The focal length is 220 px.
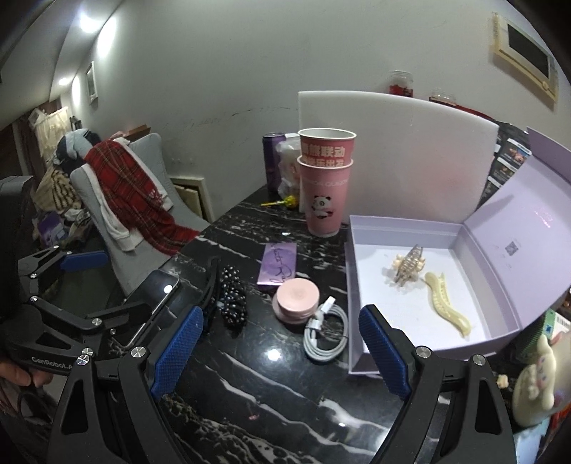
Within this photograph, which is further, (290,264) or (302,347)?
(290,264)

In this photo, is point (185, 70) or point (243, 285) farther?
point (185, 70)

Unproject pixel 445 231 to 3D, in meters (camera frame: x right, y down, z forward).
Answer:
(0.289, -0.022, 0.308)

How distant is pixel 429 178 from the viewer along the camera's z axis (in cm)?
28.5

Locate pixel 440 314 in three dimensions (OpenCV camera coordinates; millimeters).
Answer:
(214, 96, 227)

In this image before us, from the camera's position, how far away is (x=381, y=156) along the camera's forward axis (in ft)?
1.007

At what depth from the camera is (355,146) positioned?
0.322 meters

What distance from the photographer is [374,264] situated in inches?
12.55

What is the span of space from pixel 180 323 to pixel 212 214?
1022 millimetres

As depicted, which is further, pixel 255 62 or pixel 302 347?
pixel 255 62

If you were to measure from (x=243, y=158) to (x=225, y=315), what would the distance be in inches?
25.60

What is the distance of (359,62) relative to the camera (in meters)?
0.386

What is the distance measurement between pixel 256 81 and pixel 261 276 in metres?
0.608

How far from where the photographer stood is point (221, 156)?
0.806 m

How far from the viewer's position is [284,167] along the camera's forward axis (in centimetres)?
45.1

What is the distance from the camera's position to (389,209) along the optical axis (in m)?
0.349

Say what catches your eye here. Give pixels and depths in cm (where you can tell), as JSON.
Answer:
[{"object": "cream hair clip", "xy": [446, 307], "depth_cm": 21.8}, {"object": "polka-dot scrunchie", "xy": [232, 296], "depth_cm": 27.0}, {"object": "purple palette", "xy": [280, 264], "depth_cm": 31.7}, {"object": "pink round compact", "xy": [296, 298], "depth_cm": 24.8}, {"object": "open lilac box", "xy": [423, 340], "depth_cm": 20.9}, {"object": "coiled white cable", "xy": [327, 336]}]

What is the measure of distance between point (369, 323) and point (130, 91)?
1.502 m
